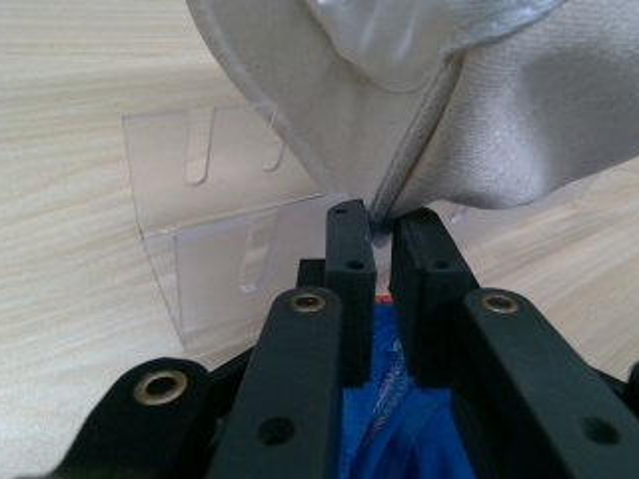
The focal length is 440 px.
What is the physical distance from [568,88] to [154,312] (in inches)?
6.82

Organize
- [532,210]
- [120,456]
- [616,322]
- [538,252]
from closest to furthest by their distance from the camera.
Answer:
[120,456] < [616,322] < [538,252] < [532,210]

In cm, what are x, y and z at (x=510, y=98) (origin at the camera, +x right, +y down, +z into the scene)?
(4.0, -3.0, 8.8)

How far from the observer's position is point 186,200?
0.697ft

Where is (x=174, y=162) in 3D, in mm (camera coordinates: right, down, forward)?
(-62, -33, 192)

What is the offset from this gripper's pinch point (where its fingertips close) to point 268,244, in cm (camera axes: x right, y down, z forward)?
(-3.0, 0.6, 5.1)

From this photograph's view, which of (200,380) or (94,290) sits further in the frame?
(94,290)

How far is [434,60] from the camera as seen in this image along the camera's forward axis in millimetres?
88

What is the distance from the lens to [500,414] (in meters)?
0.062

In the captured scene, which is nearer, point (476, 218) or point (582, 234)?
point (476, 218)

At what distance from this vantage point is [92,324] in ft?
0.600

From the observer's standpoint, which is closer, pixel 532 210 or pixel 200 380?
pixel 200 380

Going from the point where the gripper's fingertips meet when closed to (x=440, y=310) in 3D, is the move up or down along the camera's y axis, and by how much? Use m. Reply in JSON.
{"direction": "down", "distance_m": 0.018}

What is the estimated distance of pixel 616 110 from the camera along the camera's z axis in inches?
3.59

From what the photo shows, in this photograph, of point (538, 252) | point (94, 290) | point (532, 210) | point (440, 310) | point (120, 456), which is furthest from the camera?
point (532, 210)

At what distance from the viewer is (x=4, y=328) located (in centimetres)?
17.6

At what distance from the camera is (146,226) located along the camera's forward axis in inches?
8.38

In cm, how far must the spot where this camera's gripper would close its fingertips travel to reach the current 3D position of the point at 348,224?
0.5

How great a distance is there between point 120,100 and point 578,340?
31.1 centimetres

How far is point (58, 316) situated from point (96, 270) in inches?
1.00

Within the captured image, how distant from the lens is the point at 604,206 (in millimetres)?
324

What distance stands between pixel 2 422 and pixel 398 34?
0.175 m

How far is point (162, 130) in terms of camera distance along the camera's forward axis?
179mm

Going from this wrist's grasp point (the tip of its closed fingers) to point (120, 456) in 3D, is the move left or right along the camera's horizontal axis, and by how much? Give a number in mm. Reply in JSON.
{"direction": "left", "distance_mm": 35}

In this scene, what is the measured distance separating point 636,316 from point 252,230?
243 millimetres

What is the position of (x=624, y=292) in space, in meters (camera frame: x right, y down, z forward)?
(0.194, 0.034, 0.262)

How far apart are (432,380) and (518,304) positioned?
0.080ft
